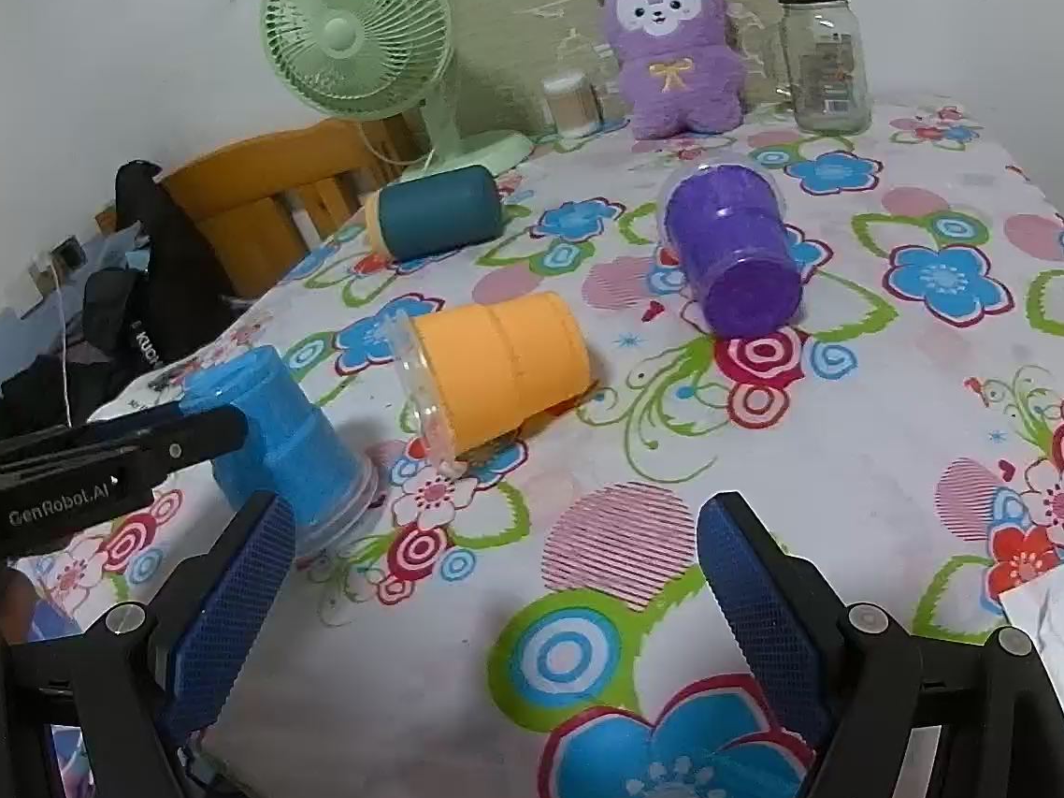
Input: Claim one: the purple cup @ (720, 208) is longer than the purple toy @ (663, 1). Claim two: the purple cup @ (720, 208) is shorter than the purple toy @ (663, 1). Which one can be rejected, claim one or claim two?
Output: Claim one.
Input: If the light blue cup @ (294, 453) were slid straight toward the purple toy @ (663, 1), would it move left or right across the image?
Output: Right.
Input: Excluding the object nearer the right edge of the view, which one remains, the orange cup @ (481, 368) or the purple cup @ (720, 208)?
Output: The orange cup.
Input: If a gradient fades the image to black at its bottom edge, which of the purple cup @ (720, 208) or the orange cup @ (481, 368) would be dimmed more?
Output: The orange cup.
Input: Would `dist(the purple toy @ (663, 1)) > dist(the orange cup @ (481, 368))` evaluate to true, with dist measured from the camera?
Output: Yes.
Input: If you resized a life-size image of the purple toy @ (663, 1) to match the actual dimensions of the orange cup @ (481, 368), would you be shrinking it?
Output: Yes.
